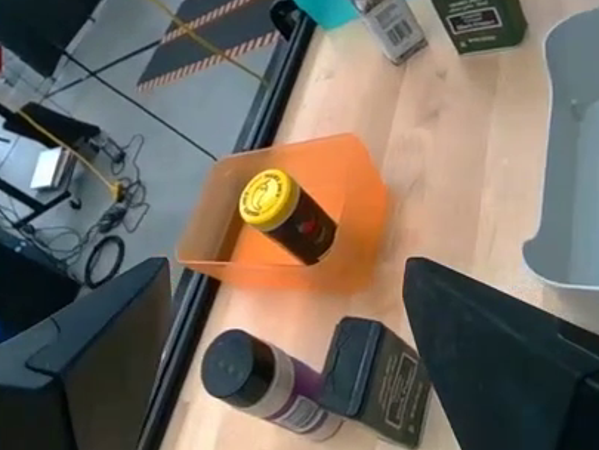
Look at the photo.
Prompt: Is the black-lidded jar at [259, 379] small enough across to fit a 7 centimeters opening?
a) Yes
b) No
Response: a

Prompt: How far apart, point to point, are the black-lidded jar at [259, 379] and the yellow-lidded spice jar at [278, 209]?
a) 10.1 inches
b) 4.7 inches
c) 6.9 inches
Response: b

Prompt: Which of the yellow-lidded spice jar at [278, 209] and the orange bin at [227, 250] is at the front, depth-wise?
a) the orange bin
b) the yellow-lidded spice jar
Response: b

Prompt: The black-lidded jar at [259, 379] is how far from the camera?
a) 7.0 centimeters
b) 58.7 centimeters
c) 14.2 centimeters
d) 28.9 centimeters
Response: d

